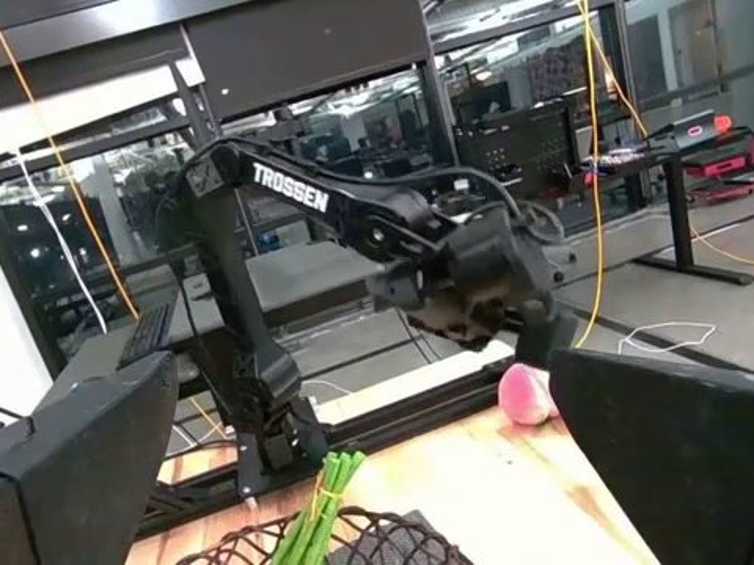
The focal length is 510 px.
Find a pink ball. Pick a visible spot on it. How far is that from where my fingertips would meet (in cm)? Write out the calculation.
Where the fingertips would meet: at (368, 367), depth ≈ 10.9 cm
Pink ball: at (523, 399), depth ≈ 63.4 cm
Forward = object depth − fingertip depth = 63.4 − 10.9 = 52.5 cm
Right of the fingertips ≈ 24.6 cm
Down from the fingertips ≈ 13.0 cm
Distance = √(forward² + right² + down²) = √(52.5² + 24.6² + 13.0²) = 59.4 cm
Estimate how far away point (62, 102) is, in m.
3.241
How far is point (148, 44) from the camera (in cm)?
324.0
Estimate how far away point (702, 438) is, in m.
0.070
